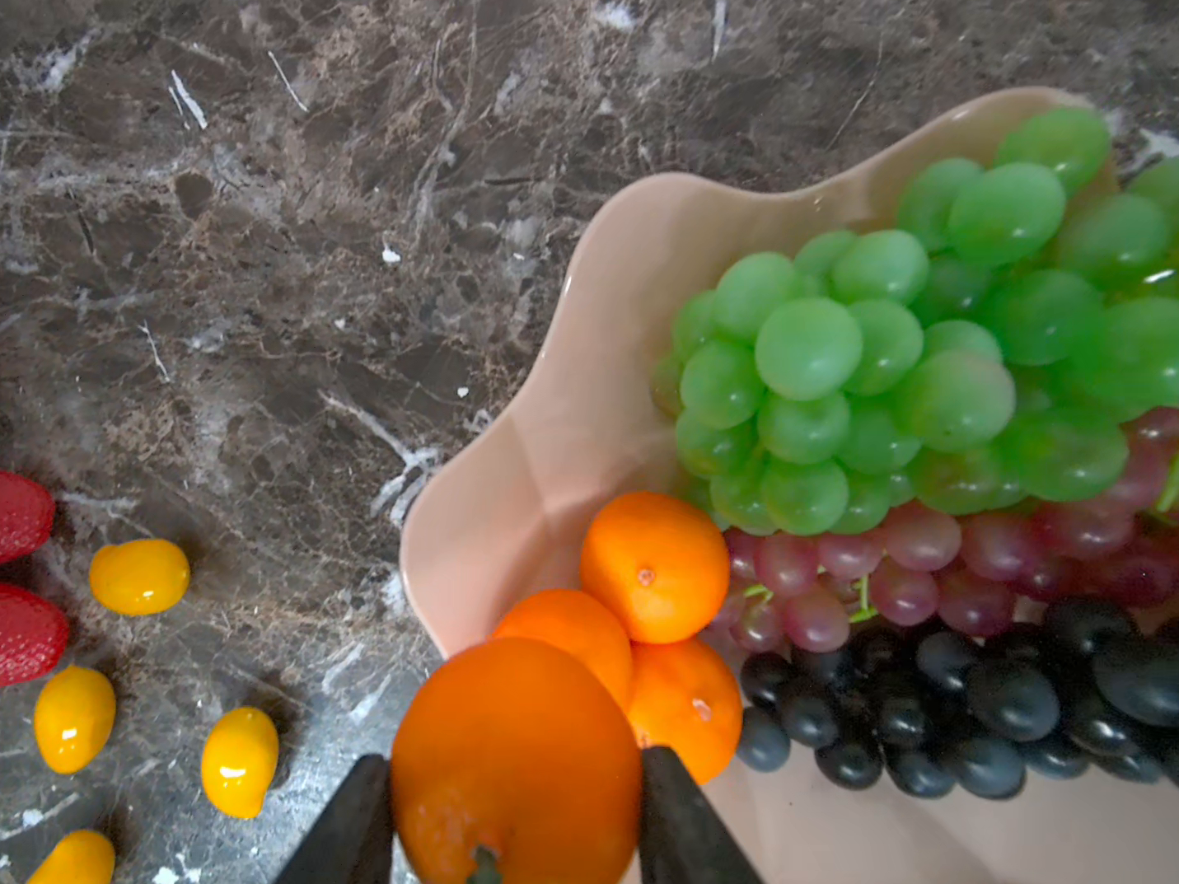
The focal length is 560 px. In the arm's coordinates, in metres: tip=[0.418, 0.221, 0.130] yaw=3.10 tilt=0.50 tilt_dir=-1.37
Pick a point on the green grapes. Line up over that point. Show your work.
Green grapes: at (882, 359)
Spot straight below the gripper: (511, 780)
Error right in the picture ≈ 0.071 m
Error up in the picture ≈ 0.069 m
Picture right, in the arm's axes = (cos(yaw), sin(yaw)) = (cos(3.10), sin(3.10)) = (-0.999, 0.042)
Picture up, in the arm's axes = (-sin(yaw), cos(yaw)) = (-0.042, -0.999)
Move = error right × picture right + error up × picture up = 0.071 × (-0.999, 0.042) + 0.069 × (-0.042, -0.999) = (-0.074, -0.066) m
Goal = tip + move = (0.418, 0.221) + (-0.074, -0.066) = (0.344, 0.155) m
Length of the move = √((-0.074)² + (-0.066)²) = 0.099 m
Lined up before the move (within 0.02 m)? 0.099 ≥ 0.02, so no
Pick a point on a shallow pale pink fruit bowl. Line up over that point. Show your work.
Shallow pale pink fruit bowl: at (540, 454)
Spot straight below the gripper: (511, 780)
Error right in the picture ≈ 0.000 m
Error up in the picture ≈ 0.054 m
Picture right, in the arm's axes = (cos(yaw), sin(yaw)) = (cos(3.10), sin(3.10)) = (-0.999, 0.042)
Picture up, in the arm's axes = (-sin(yaw), cos(yaw)) = (-0.042, -0.999)
Move = error right × picture right + error up × picture up = 0.000 × (-0.999, 0.042) + 0.054 × (-0.042, -0.999) = (-0.002, -0.054) m
Goal = tip + move = (0.418, 0.221) + (-0.002, -0.054) = (0.416, 0.167) m
Length of the move = √((-0.002)² + (-0.054)²) = 0.054 m
Lined up before the move (within 0.02 m)? 0.054 ≥ 0.02, so no
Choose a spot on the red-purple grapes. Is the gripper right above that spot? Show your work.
Red-purple grapes: at (969, 549)
Spot straight below the gripper: (511, 780)
Error right in the picture ≈ 0.119 m
Error up in the picture ≈ 0.028 m
Picture right, in the arm's axes = (cos(yaw), sin(yaw)) = (cos(3.10), sin(3.10)) = (-0.999, 0.042)
Picture up, in the arm's axes = (-sin(yaw), cos(yaw)) = (-0.042, -0.999)
Move = error right × picture right + error up × picture up = 0.119 × (-0.999, 0.042) + 0.028 × (-0.042, -0.999) = (-0.120, -0.023) m
Goal = tip + move = (0.418, 0.221) + (-0.120, -0.023) = (0.298, 0.198) m
Length of the move = √((-0.120)² + (-0.023)²) = 0.122 m
Lined up (within 0.02 m)? 0.122 ≥ 0.02, so no
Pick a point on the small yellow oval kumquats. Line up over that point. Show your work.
Small yellow oval kumquats: at (137, 577)
Spot straight below the gripper: (511, 780)
Error right in the picture ≈ -0.153 m
Error up in the picture ≈ 0.014 m
Picture right, in the arm's axes = (cos(yaw), sin(yaw)) = (cos(3.10), sin(3.10)) = (-0.999, 0.042)
Picture up, in the arm's axes = (-sin(yaw), cos(yaw)) = (-0.042, -0.999)
Move = error right × picture right + error up × picture up = -0.153 × (-0.999, 0.042) + 0.014 × (-0.042, -0.999) = (0.152, -0.020) m
Goal = tip + move = (0.418, 0.221) + (0.152, -0.020) = (0.570, 0.201) m
Length of the move = √(0.152² + (-0.020)²) = 0.153 m
Lined up before the move (within 0.02 m)? 0.153 ≥ 0.02, so no
